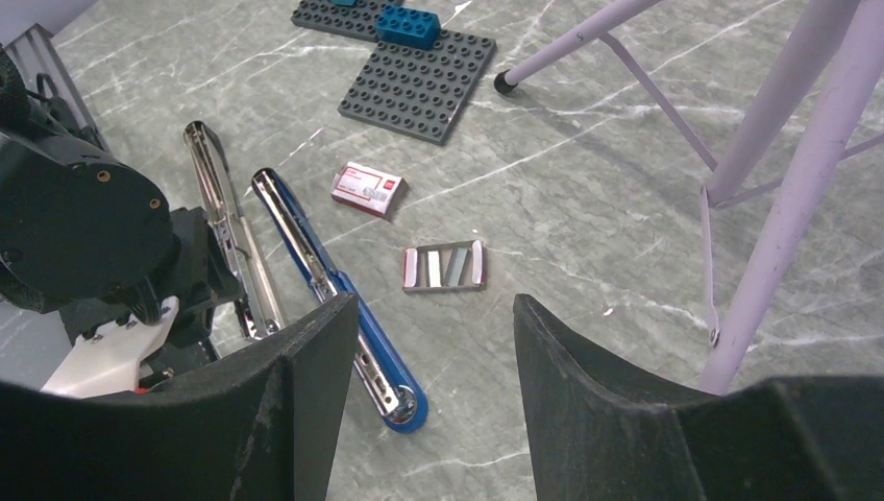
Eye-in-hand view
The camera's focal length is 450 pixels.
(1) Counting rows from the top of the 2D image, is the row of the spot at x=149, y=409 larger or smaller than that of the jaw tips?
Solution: larger
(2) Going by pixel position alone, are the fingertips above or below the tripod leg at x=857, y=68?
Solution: below
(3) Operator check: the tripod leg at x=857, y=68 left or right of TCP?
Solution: right
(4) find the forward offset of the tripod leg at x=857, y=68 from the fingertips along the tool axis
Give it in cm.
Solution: 5.6
